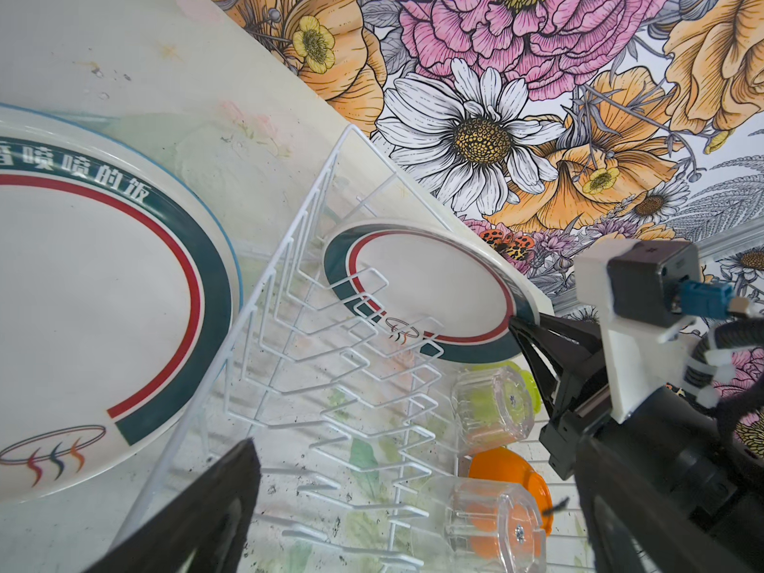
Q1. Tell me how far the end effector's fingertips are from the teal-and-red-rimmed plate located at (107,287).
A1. Looks like 22.6 cm.

